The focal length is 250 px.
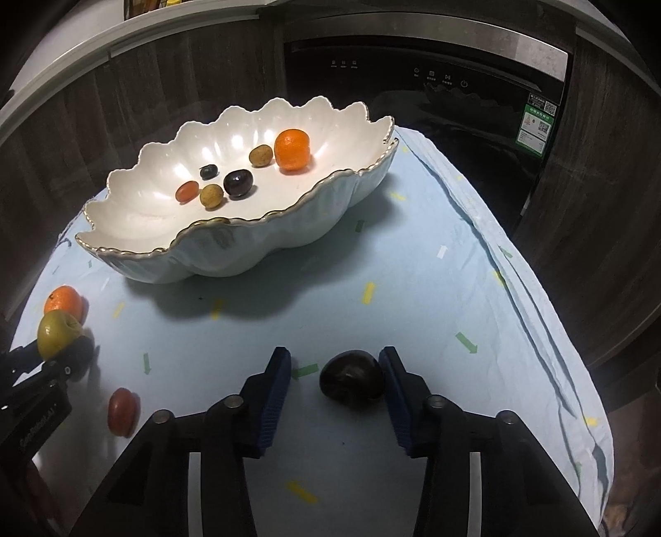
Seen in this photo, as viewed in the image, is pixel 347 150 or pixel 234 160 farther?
pixel 234 160

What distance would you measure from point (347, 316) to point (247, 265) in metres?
0.06

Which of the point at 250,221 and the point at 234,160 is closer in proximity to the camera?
the point at 250,221

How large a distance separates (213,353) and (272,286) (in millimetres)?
57

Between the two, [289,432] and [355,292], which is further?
[355,292]

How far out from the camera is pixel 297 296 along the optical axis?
0.15 meters

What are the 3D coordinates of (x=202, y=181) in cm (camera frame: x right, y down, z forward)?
(-15.0, -12.2, 25.1)

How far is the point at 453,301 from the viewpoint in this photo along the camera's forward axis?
0.471 ft

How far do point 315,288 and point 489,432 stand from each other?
0.404 feet

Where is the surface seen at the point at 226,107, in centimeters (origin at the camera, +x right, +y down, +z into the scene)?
(-25.4, -43.2, 46.5)

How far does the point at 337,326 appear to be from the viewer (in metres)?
0.14

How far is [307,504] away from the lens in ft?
0.27

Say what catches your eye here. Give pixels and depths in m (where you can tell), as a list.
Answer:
- red fruit (122, 411)
- dark plum (351, 379): 0.102 m
- white bowl (231, 144): 0.266 m

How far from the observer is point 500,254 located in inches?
6.44

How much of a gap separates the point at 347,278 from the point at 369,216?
66 millimetres

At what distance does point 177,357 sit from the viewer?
5.08 inches

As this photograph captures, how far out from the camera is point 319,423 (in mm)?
107

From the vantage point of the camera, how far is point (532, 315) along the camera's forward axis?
130 mm
